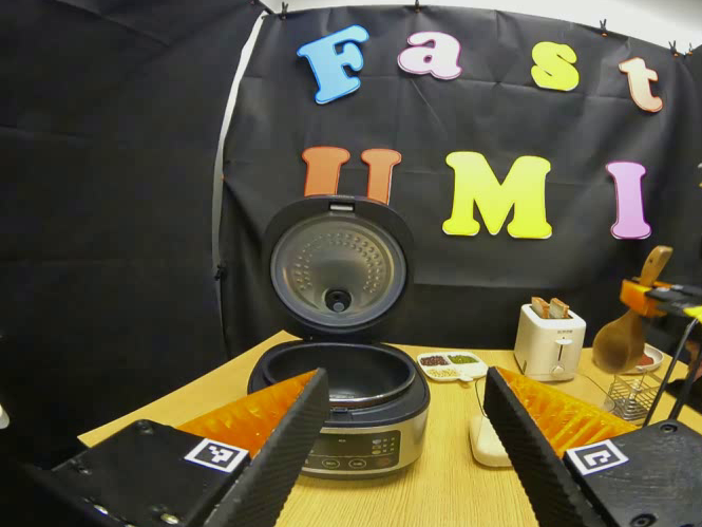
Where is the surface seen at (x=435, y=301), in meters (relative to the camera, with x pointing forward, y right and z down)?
(1.001, 0.253, 0.135)

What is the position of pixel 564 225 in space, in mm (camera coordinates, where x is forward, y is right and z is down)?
(891, 658, -123)

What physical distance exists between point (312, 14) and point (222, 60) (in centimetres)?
44.8

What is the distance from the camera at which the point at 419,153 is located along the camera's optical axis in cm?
100.2

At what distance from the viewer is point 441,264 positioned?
996 mm

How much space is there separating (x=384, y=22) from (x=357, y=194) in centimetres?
78.2

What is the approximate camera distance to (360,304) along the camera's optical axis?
0.52m

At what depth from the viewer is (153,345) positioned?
89.5cm

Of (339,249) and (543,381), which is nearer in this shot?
(339,249)

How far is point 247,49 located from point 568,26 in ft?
4.25

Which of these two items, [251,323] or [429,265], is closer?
[429,265]

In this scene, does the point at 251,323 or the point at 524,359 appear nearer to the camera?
the point at 524,359

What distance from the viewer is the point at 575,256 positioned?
881 millimetres

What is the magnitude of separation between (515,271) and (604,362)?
2.089 feet

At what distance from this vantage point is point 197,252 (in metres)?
1.04

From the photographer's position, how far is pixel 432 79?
0.97 meters

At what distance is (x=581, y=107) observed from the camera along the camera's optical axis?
84.0 centimetres

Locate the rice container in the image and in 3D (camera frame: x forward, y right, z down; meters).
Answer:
[489,441], at (0.385, 0.174, 0.294)

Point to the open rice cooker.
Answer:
(342, 395)
